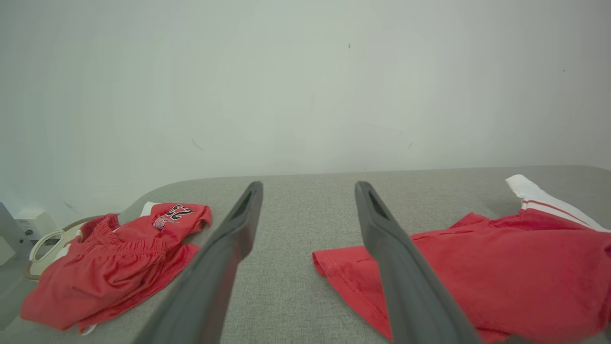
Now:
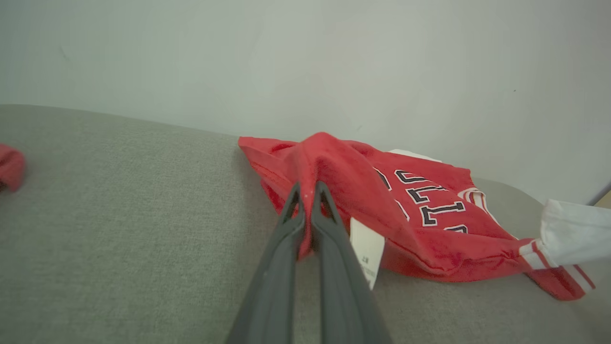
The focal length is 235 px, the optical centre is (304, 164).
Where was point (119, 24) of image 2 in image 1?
[227, 118]
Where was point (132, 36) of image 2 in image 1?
[236, 123]
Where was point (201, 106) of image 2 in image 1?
[285, 157]
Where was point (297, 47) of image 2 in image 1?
[345, 98]
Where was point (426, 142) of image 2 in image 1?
[485, 142]
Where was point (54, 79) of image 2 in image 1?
[193, 161]
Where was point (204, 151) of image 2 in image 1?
[297, 188]
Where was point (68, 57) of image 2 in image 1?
[200, 145]
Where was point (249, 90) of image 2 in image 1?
[316, 137]
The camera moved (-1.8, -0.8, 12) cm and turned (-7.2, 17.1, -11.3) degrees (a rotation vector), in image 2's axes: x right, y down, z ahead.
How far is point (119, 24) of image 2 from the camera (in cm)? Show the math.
Match in image 1: (227, 118)
Lens distortion: too large to triangulate
Depth by eye ≈ 35.6 cm
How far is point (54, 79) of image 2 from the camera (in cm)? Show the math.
Match in image 1: (193, 161)
Lens distortion: too large to triangulate
Depth by eye ≈ 38.0 cm
